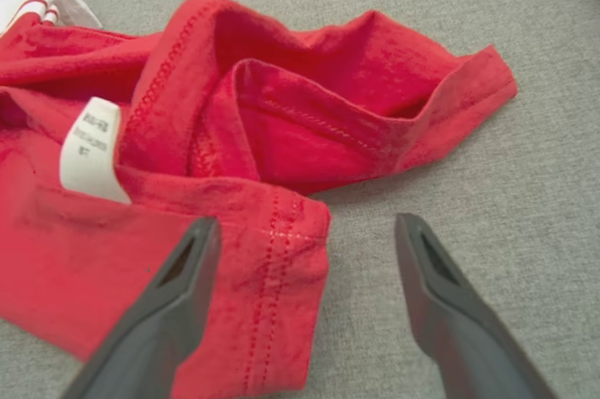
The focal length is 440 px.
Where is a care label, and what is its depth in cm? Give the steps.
Location: (91, 151)
Edge pixels: (85, 105), (95, 196)
Size in pixels = sqrt((95 - 85)^2 + (196 - 105)^2) = 92 px
Actual size: about 2.7 cm
Depth = focal length * actual size / size in pixels = 440 * 2.7 / 92 = 12.9 cm
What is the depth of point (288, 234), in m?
0.129
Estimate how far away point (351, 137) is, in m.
0.144
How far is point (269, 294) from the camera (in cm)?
13.2
